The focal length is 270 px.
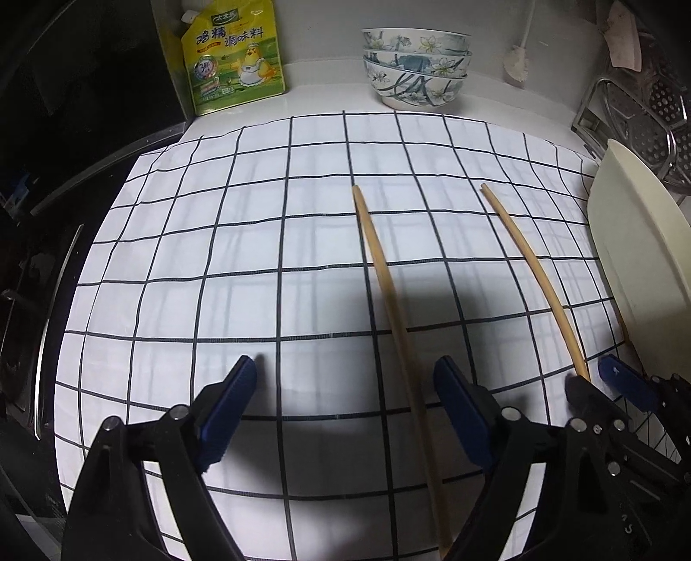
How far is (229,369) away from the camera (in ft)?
0.380

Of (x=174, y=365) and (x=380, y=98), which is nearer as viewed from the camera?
(x=174, y=365)

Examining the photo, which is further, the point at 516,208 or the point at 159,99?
the point at 159,99

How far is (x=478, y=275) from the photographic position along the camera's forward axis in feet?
0.460

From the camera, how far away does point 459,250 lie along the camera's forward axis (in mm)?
148

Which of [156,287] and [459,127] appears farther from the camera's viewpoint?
[459,127]

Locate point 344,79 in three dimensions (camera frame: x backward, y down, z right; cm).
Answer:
(-27.7, -28.7, -0.1)

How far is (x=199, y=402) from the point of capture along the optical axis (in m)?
0.073

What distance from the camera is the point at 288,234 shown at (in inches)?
6.01

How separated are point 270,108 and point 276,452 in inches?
12.97

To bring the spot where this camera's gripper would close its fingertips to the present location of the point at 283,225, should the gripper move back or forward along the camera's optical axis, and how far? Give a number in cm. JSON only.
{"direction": "forward", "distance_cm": 2.5}

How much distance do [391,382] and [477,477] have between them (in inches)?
2.65

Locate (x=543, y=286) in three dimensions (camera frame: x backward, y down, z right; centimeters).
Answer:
(-13.6, -0.2, 12.8)

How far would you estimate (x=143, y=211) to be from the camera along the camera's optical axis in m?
0.163

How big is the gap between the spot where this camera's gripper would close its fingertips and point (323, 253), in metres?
0.058

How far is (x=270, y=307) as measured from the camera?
0.131 metres

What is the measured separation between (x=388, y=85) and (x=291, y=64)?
0.510 ft

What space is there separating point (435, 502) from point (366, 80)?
1.413ft

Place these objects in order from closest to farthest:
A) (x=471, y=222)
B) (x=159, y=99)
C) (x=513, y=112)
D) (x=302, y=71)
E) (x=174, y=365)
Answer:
(x=174, y=365)
(x=471, y=222)
(x=159, y=99)
(x=302, y=71)
(x=513, y=112)

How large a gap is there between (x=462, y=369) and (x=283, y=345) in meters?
0.087

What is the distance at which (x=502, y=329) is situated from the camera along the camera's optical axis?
4.93 inches

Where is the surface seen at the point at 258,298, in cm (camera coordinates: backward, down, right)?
(-13.4, 0.5, -4.5)

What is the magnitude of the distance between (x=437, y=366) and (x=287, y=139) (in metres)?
0.200

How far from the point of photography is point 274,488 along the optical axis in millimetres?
90

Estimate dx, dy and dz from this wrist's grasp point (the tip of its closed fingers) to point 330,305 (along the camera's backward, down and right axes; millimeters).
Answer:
(-2, -27, -7)

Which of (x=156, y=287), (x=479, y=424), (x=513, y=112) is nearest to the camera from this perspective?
(x=479, y=424)

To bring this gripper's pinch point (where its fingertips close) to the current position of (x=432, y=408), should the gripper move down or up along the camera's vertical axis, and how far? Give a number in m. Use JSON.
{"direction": "down", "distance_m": 0.020}
